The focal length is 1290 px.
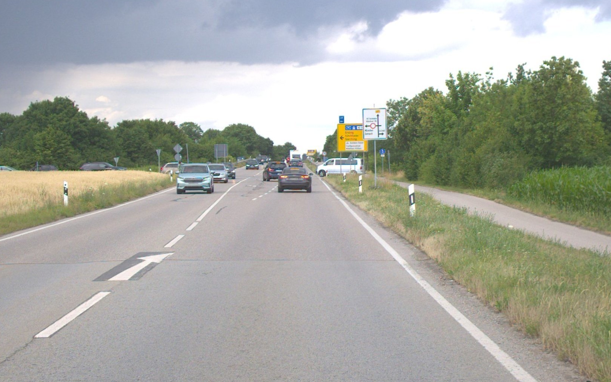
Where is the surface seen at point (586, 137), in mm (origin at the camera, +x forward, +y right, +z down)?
(61438, 13424, -2539)

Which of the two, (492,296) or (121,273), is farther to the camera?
(121,273)

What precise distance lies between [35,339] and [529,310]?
4513 mm

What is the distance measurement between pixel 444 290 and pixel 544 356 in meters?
5.28

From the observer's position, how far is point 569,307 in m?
11.4

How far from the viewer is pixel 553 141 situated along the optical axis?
62.0m

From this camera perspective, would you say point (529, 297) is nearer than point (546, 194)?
Yes

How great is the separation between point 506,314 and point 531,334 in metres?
1.59

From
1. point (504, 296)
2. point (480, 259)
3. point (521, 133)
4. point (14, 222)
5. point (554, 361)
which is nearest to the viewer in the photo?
point (554, 361)

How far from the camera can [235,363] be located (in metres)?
9.82

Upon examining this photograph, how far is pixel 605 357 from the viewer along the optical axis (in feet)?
29.6

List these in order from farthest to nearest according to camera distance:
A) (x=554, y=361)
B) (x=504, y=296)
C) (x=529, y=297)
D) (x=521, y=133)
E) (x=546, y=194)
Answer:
(x=521, y=133)
(x=546, y=194)
(x=504, y=296)
(x=529, y=297)
(x=554, y=361)

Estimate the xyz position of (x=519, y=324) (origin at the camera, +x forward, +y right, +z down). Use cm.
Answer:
(1205, 201, 124)

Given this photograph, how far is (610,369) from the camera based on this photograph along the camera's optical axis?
8.79 m

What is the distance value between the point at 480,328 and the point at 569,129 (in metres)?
51.4

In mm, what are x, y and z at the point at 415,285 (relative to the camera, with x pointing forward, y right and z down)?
(16304, 1390, 1186)

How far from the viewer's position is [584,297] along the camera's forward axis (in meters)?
12.1

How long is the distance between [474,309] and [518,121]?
5532 cm

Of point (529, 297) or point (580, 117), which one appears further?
point (580, 117)

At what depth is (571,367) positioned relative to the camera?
958 centimetres

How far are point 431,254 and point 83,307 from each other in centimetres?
896

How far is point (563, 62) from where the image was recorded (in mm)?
62079

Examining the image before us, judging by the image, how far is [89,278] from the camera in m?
17.1
